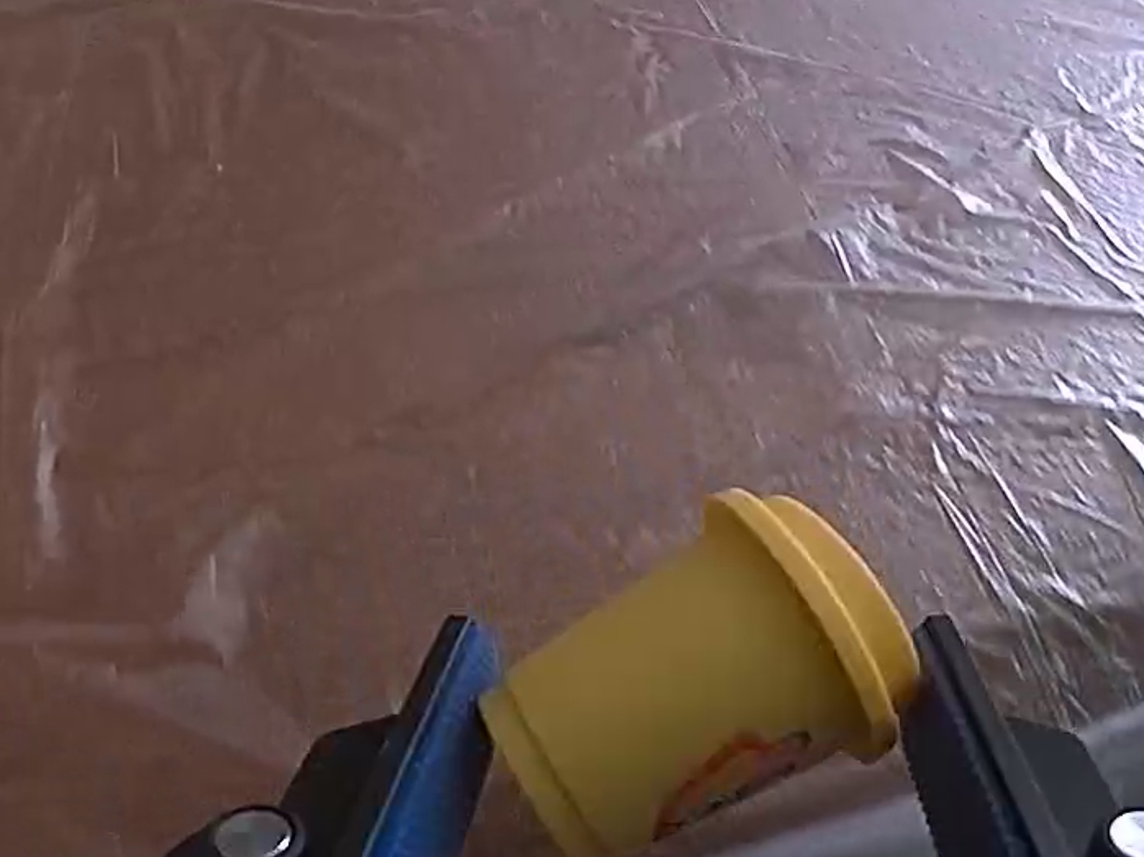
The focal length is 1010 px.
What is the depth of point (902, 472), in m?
0.187
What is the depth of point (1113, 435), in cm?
20.2
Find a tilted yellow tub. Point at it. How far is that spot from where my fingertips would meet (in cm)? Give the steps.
Where the fingertips would meet: at (689, 669), depth ≈ 13.1 cm
Tilted yellow tub: at (703, 664), depth ≈ 10.1 cm
Ahead = object depth - fingertip depth = 10.1 - 13.1 = -3.0 cm
Right of the fingertips ≈ 0.2 cm
Down from the fingertips ≈ -0.8 cm
Total distance = sqrt(ahead^2 + right^2 + down^2) = sqrt((-3.0)^2 + 0.2^2 + (-0.8)^2) = 3.1 cm
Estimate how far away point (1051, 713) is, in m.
0.163
